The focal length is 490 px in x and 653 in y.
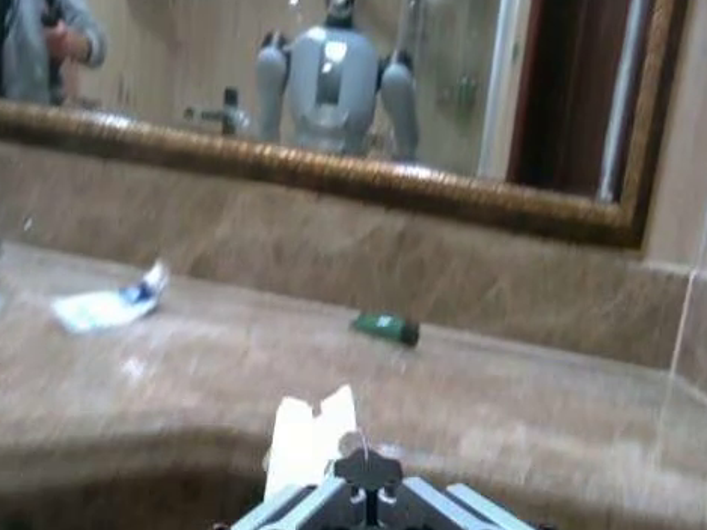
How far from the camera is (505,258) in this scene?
0.751 m

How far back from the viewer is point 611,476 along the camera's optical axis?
412 mm

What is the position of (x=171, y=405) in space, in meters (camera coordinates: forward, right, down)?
(0.401, -0.153, 0.088)

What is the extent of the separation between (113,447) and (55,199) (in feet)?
1.827

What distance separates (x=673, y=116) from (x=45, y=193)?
3.173 ft

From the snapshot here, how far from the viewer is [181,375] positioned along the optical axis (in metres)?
0.459

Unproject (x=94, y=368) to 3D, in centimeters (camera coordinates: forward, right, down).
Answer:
(44.2, -24.0, 7.1)

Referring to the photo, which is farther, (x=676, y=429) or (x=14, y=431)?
(x=676, y=429)

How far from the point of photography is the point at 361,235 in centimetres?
76.2

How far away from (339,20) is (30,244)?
42.61 inches

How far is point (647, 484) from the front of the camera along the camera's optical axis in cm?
41.3

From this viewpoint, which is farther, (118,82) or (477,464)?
(118,82)

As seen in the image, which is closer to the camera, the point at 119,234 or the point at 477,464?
the point at 477,464

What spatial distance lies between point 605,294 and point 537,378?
211 mm

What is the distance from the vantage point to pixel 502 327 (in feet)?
2.490

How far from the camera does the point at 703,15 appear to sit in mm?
716

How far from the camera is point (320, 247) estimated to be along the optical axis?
0.767 metres

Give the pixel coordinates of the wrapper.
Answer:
(311, 435)
